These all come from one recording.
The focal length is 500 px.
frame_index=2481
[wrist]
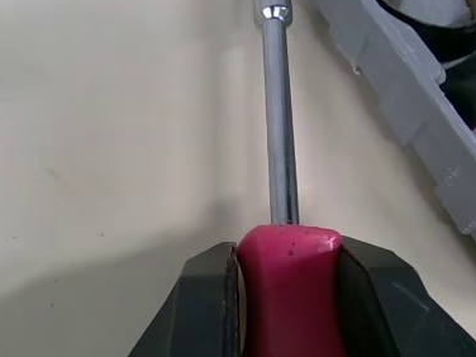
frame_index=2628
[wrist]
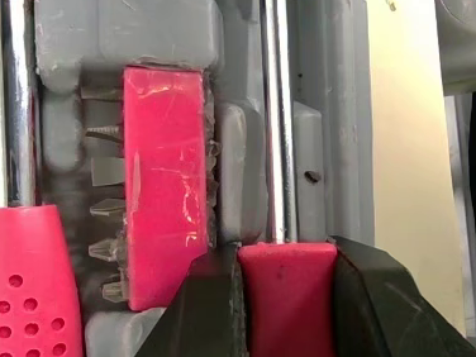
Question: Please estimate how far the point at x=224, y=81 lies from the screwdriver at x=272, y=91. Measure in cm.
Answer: 1.2 centimeters.

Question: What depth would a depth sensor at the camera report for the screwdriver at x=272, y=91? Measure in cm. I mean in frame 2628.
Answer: 10.1 centimeters.

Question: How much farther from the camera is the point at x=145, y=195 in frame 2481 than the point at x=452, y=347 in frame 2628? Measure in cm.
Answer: 5.3 centimeters.

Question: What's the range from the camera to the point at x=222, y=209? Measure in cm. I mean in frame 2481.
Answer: 11.6 centimeters.

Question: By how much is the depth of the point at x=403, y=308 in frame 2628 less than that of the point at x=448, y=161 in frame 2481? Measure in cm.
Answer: 3.8 centimeters.

